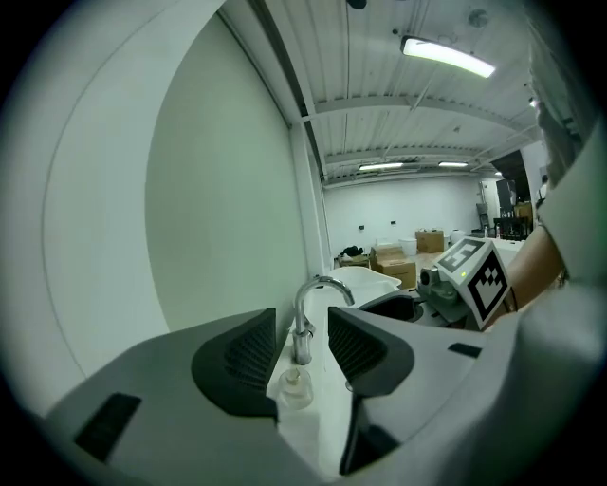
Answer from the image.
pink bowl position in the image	Not in this picture
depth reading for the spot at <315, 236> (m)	1.7
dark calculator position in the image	No dark calculator visible
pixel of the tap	<303, 345>
